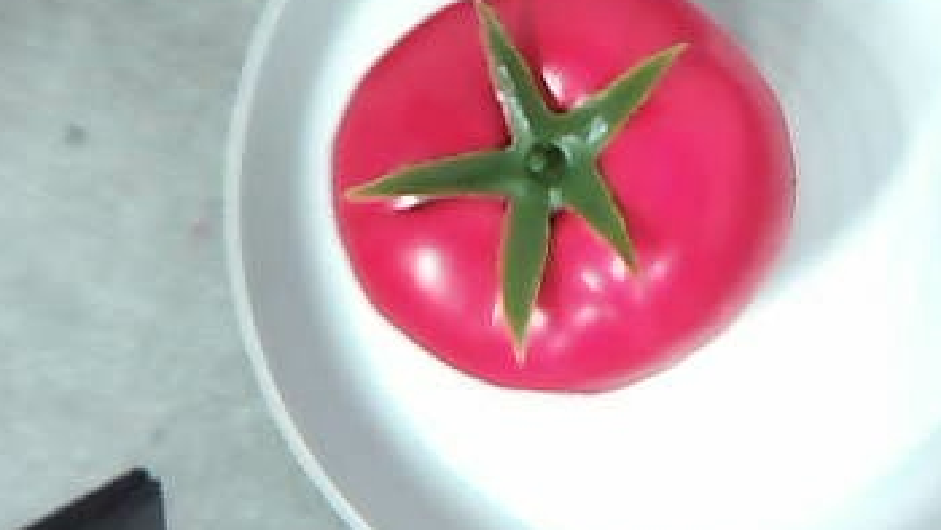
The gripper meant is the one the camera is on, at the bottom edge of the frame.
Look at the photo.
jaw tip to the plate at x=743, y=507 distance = 5.0 in.
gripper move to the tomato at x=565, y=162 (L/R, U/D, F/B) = Left 0.3 in, up 0.4 in and forward 3.0 in.
